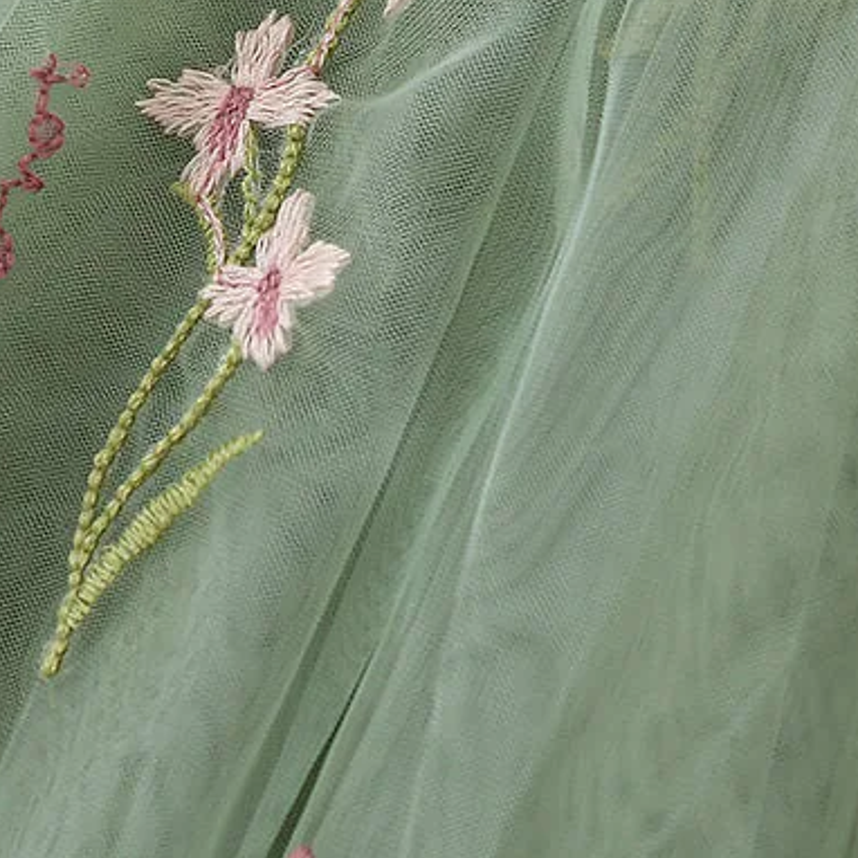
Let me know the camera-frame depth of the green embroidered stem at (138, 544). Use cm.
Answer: 45.5
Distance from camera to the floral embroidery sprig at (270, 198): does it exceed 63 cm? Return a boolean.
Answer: false
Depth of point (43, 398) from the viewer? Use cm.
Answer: 47.4
